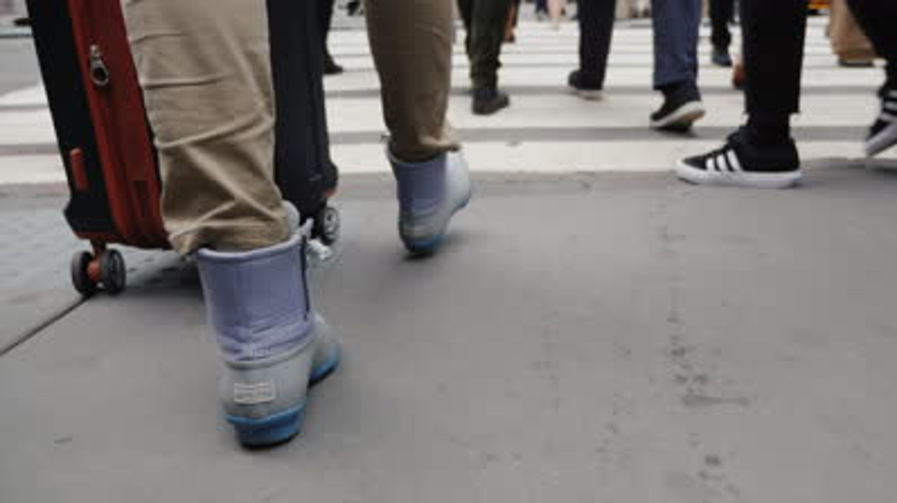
What's the black shoe @ (744, 165)'s width (m)? No need to be exact.
Around 0.1 m.

For the black shoe @ (744, 165) and the light blue high-top sneaker @ (267, 337), which is farther from the camera?
The black shoe.

how far away is the black shoe @ (744, 165) from the light blue high-top sneaker @ (267, 337)
Measure in m. No need to be exact.
Around 1.2 m.

